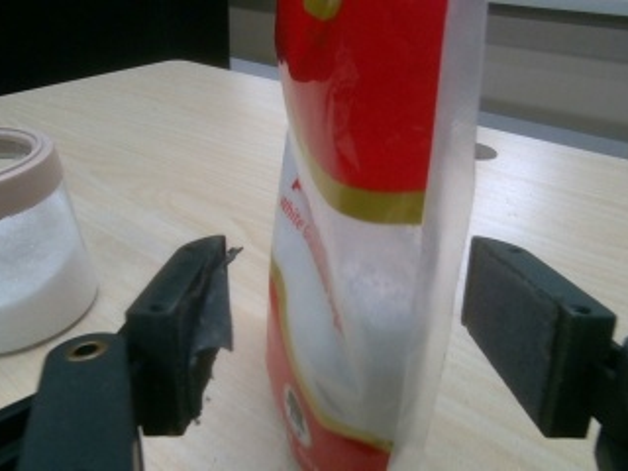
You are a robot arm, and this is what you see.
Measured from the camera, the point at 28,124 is 17.8 inches away.
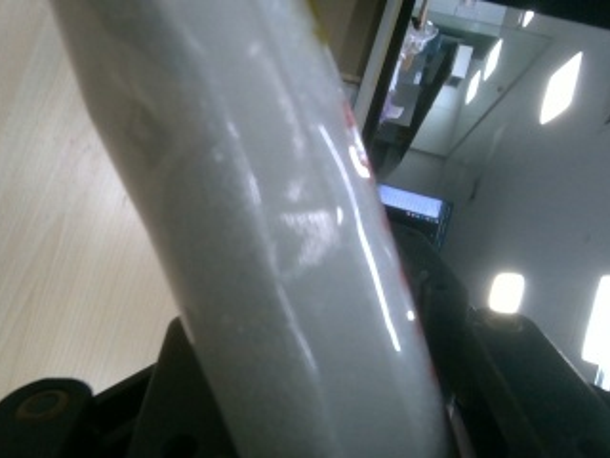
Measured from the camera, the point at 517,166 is 154.1 inches away.
